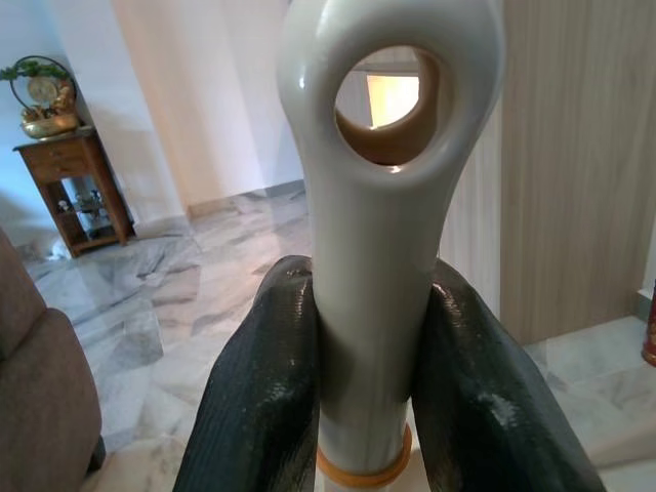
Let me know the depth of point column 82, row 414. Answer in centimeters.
93

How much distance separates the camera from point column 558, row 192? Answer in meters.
0.99

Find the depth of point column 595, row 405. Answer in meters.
0.97

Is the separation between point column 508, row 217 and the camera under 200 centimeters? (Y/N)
Y

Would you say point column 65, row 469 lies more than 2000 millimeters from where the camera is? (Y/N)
N

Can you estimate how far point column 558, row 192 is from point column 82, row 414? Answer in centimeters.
120

